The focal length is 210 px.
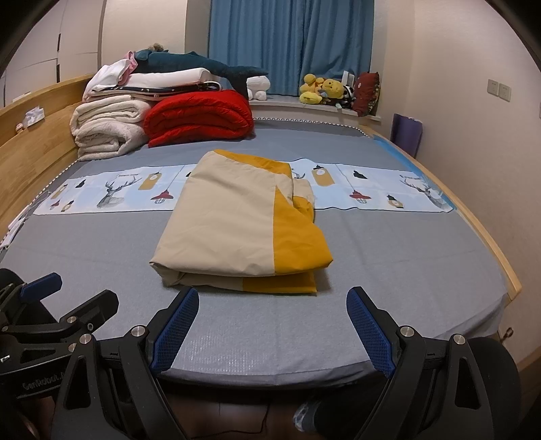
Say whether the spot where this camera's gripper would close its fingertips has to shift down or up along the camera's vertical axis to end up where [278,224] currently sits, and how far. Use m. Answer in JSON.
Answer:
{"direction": "up", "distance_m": 0.045}

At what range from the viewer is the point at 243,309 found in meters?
0.323

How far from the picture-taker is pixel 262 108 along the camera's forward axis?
129.3 centimetres

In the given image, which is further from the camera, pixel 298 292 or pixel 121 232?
pixel 121 232

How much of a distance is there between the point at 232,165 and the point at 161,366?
0.500 meters

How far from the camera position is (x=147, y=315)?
293mm

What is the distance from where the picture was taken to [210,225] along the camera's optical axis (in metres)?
0.363

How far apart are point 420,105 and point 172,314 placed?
1.724m

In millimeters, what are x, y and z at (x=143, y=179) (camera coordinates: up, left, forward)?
(188, 478, 659)

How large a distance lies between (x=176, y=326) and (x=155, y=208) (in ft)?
1.748

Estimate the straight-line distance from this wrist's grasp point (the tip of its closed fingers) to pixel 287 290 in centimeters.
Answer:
22.9

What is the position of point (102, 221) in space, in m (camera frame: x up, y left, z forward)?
(0.024, 0.496, 0.467)

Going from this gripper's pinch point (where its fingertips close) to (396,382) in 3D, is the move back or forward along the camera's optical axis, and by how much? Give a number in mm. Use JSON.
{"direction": "back", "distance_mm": 82}

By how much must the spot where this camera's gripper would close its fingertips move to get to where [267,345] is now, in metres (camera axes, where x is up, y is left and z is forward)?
(-0.136, 0.006, 0.148)

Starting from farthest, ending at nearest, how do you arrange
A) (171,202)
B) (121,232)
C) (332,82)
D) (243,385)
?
(332,82), (171,202), (121,232), (243,385)

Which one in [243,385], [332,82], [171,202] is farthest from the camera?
[332,82]

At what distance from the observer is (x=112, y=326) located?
0.854 ft

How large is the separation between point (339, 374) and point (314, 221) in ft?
1.135

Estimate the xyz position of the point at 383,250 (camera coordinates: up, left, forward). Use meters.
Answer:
(-0.049, -0.261, 0.433)

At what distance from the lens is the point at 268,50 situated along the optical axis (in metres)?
1.454

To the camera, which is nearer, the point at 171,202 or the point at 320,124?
the point at 171,202

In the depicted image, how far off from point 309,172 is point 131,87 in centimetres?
106.4

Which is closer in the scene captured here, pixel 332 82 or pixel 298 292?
pixel 298 292

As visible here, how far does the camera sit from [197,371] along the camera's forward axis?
0.237m

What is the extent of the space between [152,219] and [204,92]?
73.4cm

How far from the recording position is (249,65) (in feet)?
5.067

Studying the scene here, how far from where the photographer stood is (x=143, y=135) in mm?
892
